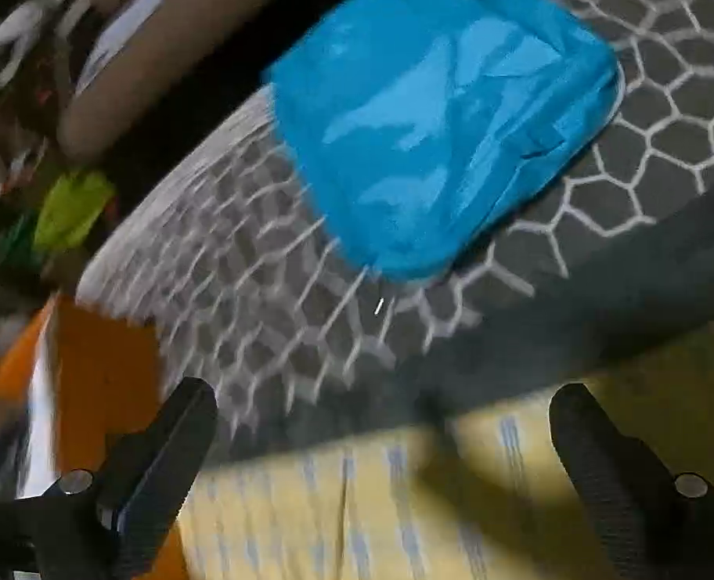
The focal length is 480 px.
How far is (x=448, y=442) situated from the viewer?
0.661 feet

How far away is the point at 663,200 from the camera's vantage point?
173 mm

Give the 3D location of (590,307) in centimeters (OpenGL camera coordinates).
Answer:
(9.5, -0.8, -18.1)

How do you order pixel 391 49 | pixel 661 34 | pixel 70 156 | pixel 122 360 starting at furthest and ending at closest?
1. pixel 70 156
2. pixel 122 360
3. pixel 391 49
4. pixel 661 34

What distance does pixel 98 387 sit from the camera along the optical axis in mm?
297

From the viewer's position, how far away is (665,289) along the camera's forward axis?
0.163m

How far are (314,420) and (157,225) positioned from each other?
27.4cm

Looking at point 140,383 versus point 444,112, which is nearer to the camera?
point 444,112

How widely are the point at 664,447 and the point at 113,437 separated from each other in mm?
316

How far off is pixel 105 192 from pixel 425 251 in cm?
117.2

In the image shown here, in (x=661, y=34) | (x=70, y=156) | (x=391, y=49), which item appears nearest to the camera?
(x=661, y=34)

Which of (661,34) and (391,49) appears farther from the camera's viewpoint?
(391,49)

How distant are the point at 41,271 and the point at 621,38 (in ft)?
5.442

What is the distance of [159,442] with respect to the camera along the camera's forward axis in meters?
0.086

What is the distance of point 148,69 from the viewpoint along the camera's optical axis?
79.0 centimetres

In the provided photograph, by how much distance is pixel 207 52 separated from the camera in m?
0.802

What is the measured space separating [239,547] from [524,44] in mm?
318

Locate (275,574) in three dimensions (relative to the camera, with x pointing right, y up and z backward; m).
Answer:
(-0.046, -0.157, -0.231)

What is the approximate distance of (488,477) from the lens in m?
0.185

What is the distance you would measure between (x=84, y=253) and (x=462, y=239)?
61.74 inches

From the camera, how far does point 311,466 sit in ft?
0.785

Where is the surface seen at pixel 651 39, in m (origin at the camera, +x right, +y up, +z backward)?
(0.153, 0.129, -0.193)

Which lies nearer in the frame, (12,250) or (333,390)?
(333,390)
